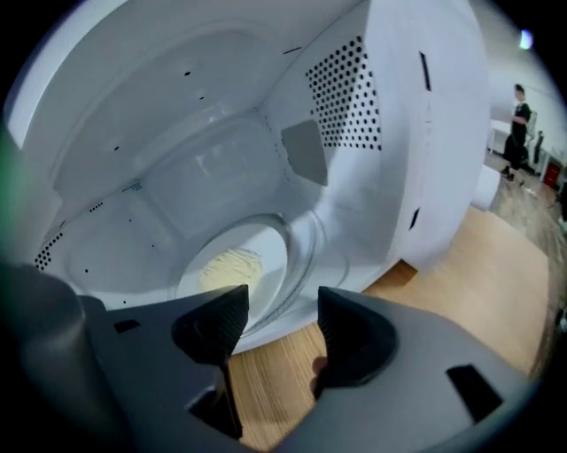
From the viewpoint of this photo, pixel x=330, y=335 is 0.070 m away.
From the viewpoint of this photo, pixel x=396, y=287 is 0.122 m away.
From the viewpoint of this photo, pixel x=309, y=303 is 0.114 m away.
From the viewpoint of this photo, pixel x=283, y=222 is 0.199 m away.
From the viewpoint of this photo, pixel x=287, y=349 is 0.114 m away.
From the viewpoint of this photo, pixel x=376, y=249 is 0.116 m away.
